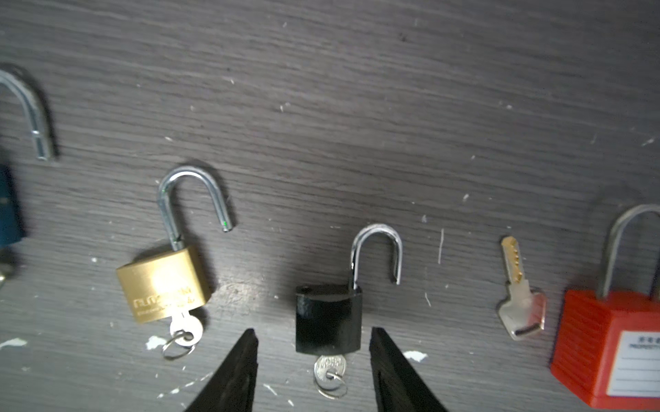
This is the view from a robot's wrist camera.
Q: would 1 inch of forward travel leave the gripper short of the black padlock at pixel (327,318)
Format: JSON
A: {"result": false}
